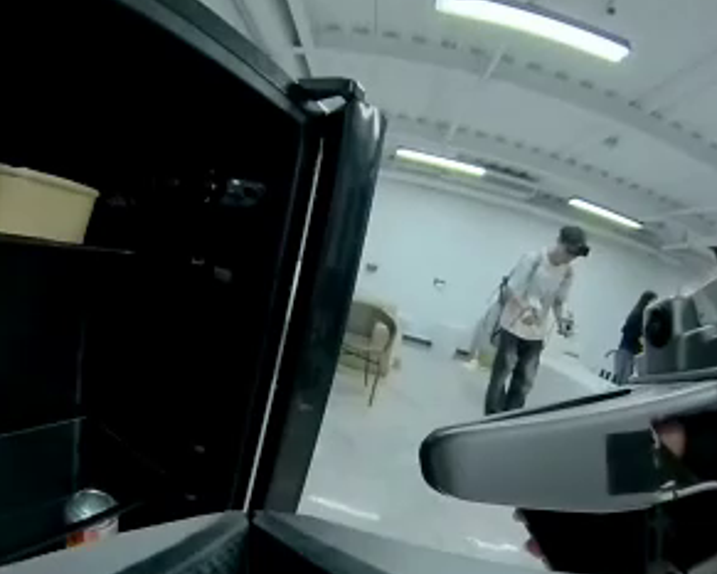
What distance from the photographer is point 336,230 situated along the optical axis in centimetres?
33.5

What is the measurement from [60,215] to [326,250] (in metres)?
0.221

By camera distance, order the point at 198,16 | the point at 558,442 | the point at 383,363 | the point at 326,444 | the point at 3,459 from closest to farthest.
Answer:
the point at 558,442, the point at 198,16, the point at 3,459, the point at 326,444, the point at 383,363

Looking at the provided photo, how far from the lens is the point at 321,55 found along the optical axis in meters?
3.292

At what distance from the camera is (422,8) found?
2.606 m

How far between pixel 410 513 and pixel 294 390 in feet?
4.694

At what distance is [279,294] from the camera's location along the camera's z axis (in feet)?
1.098

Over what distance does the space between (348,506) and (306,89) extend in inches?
59.35

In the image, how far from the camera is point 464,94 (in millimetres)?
3659

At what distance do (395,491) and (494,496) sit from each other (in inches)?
67.45

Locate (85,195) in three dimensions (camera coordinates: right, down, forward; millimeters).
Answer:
(-201, -77, 228)

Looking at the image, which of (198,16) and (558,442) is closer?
(558,442)

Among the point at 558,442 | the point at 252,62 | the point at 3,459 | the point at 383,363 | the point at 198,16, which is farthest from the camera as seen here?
the point at 383,363

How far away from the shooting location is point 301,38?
9.531 ft

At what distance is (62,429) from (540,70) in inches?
154.85

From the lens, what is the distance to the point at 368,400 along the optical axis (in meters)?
2.683

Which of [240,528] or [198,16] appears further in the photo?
[198,16]

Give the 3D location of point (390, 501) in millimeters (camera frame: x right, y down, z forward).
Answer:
(182, 928, 1505)

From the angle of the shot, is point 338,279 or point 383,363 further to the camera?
point 383,363

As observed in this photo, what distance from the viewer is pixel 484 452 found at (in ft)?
0.406

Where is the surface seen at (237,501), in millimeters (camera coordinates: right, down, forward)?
(-121, 235, 346)

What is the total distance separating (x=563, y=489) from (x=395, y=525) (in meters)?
1.517

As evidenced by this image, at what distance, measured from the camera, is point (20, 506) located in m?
0.332
